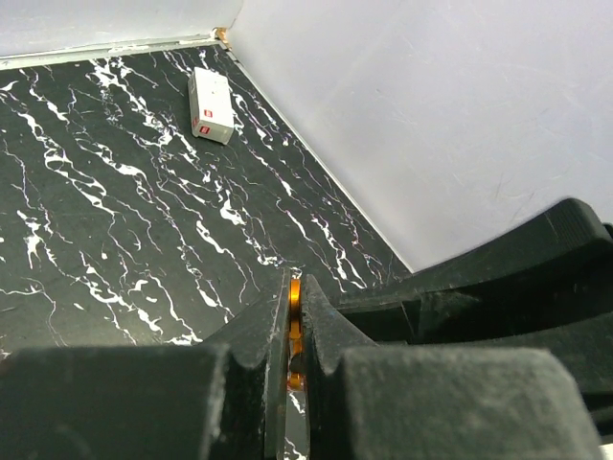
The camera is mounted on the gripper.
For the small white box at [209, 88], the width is 0.061 m.
